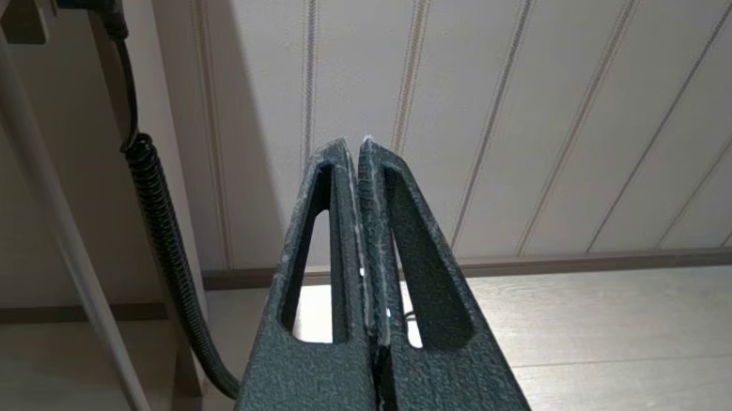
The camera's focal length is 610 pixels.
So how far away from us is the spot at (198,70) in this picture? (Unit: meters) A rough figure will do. approx. 0.79 meters
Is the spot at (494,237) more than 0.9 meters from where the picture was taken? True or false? true
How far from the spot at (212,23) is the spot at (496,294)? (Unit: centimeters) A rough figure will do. approx. 83 centimeters
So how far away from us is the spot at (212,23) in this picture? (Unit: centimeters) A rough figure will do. approx. 73 centimeters
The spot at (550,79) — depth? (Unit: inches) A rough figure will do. approx. 35 inches
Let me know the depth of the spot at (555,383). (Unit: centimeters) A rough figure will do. approx. 120 centimeters
